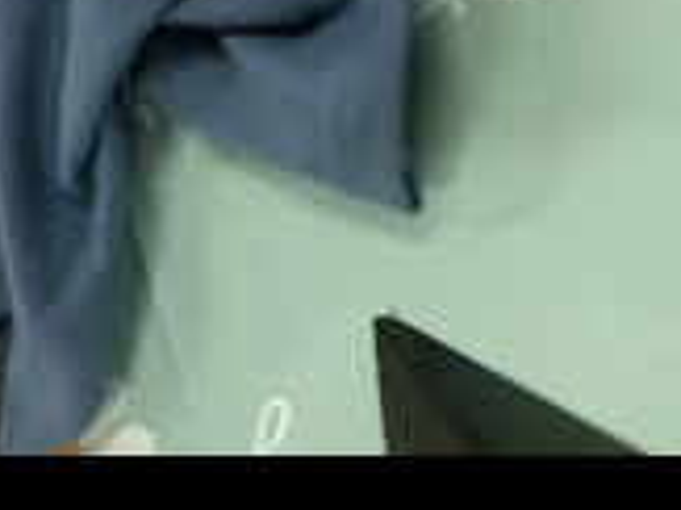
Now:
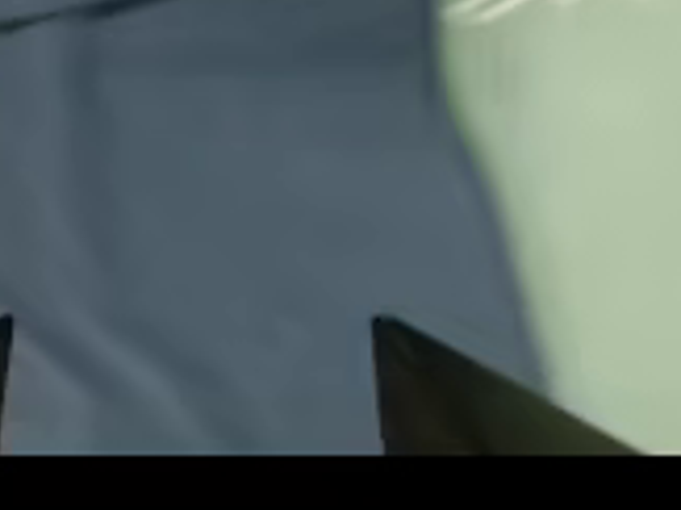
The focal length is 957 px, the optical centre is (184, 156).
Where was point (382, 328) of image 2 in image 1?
on the gripper
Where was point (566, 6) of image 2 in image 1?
out of view
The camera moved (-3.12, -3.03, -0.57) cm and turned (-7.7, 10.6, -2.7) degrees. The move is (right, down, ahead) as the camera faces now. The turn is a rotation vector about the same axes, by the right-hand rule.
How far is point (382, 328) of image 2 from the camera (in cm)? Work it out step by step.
Same point in image 1: it moves with the camera, so can't triangulate
Depth by eye ≈ 19.0 cm
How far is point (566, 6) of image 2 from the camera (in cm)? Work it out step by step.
Same point in image 1: out of view, so can't triangulate
Depth by eye ≈ 21.4 cm
